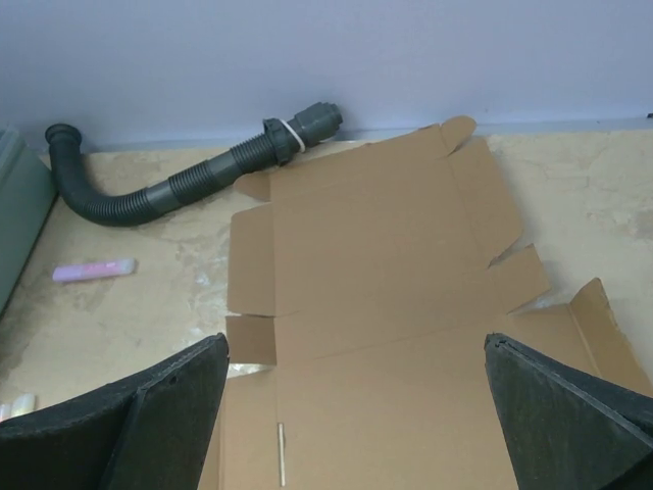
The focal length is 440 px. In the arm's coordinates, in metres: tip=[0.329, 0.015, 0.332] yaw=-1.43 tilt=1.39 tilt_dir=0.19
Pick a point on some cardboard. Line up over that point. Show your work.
Cardboard: at (380, 275)
Where the gripper would land: (437, 460)
Offset right in the image ≈ -0.051 m
Offset up in the image ≈ 0.204 m
Image right, in the arm's axes = (cos(yaw), sin(yaw)) = (cos(-1.43), sin(-1.43)) = (0.140, -0.990)
Image up, in the arm's axes = (-sin(yaw), cos(yaw)) = (0.990, 0.140)
Move = offset right × image right + offset up × image up = -0.051 × (0.140, -0.990) + 0.204 × (0.990, 0.140) = (0.195, 0.079) m
Goal = tip + move = (0.329, 0.015) + (0.195, 0.079) = (0.524, 0.094) m
Distance to move = √(0.195² + 0.079²) = 0.210 m
Lined up already (within 0.02 m)? 0.210 ≥ 0.02, so no
